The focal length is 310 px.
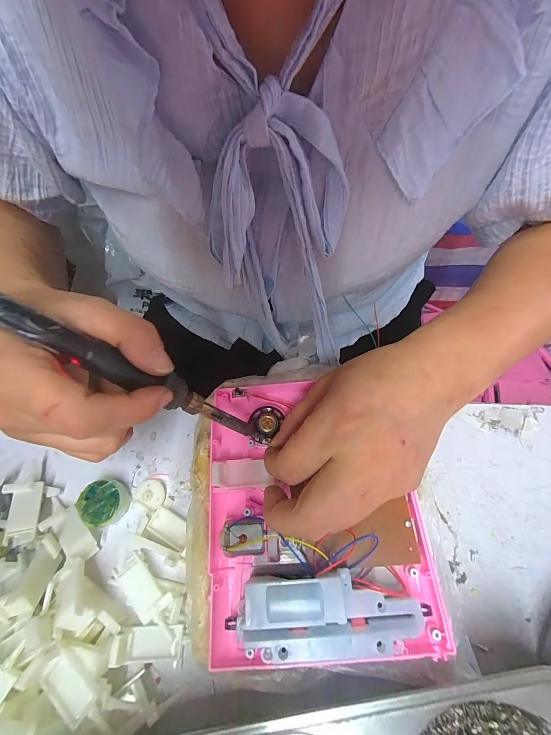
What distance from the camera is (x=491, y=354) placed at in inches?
7.50

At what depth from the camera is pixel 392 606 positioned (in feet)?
0.534

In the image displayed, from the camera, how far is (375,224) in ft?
0.661

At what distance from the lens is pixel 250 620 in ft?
0.501

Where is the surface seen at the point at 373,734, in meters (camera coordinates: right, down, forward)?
(0.047, 0.177, 0.148)

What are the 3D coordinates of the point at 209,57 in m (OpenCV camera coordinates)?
(-0.030, -0.139, 0.138)

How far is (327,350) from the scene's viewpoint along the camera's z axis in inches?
9.87

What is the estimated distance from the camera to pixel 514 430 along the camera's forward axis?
25.2cm

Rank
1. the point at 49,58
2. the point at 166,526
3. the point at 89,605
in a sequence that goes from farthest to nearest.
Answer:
the point at 166,526 > the point at 89,605 > the point at 49,58

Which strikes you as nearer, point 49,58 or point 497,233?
point 49,58

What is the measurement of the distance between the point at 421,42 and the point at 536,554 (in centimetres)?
30.9

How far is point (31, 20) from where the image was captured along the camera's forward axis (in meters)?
0.136

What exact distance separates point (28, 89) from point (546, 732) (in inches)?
16.06

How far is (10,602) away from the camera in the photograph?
0.587 feet

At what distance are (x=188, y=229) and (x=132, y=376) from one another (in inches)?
4.18

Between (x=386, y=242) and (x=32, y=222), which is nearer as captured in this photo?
(x=386, y=242)

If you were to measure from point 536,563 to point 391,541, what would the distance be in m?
0.113

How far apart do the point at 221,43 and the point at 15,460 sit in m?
0.324

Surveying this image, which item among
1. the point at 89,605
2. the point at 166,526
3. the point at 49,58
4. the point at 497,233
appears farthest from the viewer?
the point at 497,233

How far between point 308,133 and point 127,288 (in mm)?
619

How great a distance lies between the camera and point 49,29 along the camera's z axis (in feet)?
0.454

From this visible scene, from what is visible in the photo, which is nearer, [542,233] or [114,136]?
[114,136]

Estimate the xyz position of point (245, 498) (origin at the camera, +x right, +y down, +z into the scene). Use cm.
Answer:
(-2.1, 9.0, 21.1)
